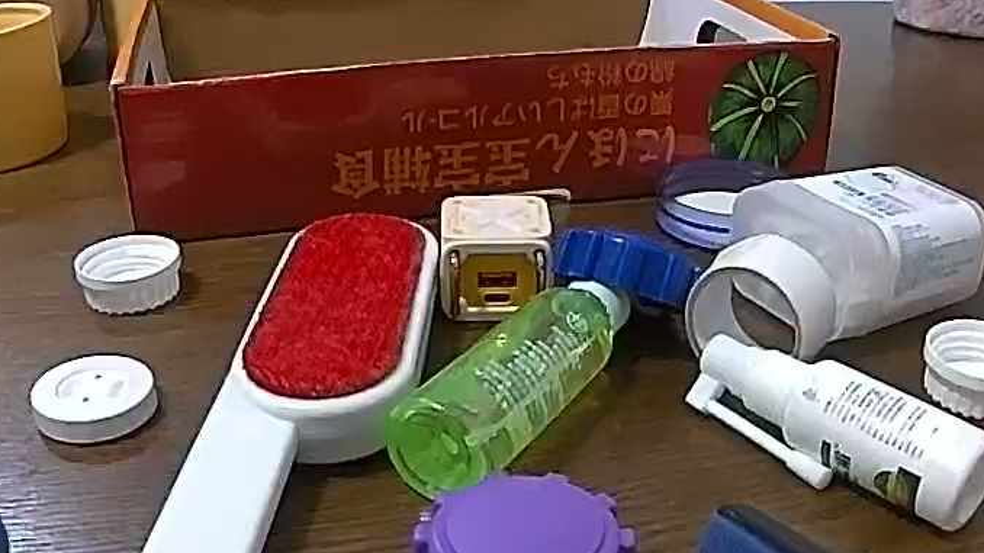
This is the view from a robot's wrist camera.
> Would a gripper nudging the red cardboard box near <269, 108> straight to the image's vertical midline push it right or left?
Right.
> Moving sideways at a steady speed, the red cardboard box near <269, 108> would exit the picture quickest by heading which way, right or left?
Left.
